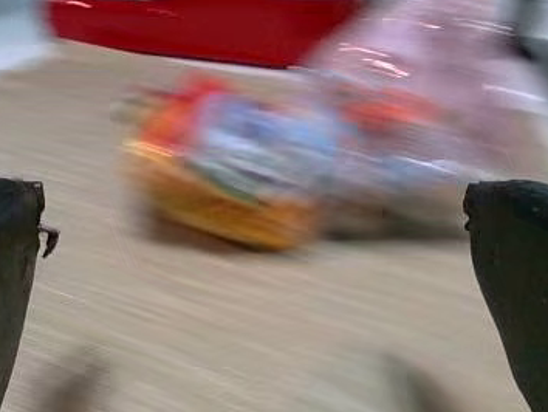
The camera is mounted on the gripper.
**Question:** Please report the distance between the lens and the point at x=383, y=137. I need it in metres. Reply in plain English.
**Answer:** In this image, the depth of the point at x=383, y=137 is roughly 0.167 m.

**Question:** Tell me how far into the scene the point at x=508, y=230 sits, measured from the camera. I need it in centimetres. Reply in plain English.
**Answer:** In this image, the depth of the point at x=508, y=230 is roughly 9.4 cm.

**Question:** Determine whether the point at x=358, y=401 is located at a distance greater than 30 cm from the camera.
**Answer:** no

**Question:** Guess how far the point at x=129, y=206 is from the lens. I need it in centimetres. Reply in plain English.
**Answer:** The point at x=129, y=206 has a depth from the camera of 19.2 cm.

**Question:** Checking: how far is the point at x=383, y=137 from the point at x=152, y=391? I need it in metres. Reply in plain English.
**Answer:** The distance separating the point at x=383, y=137 and the point at x=152, y=391 is roughly 0.086 m.

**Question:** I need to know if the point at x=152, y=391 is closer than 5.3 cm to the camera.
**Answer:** no

